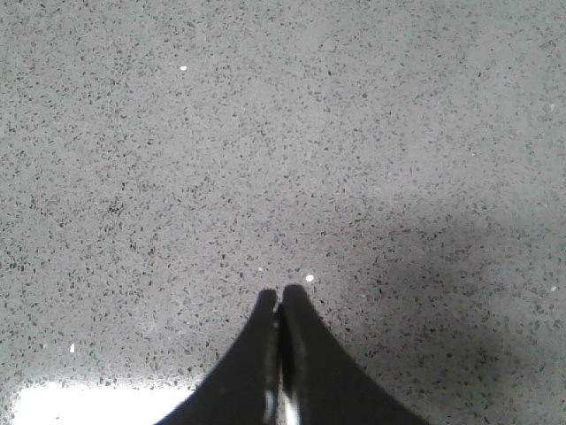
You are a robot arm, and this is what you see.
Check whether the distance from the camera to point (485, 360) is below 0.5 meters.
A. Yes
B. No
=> A.
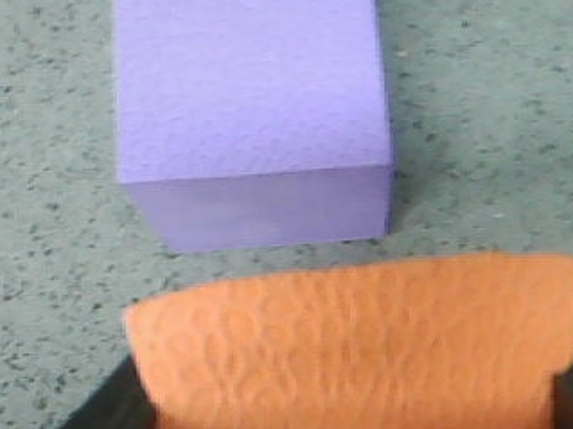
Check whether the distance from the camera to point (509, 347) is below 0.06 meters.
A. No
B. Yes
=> A.
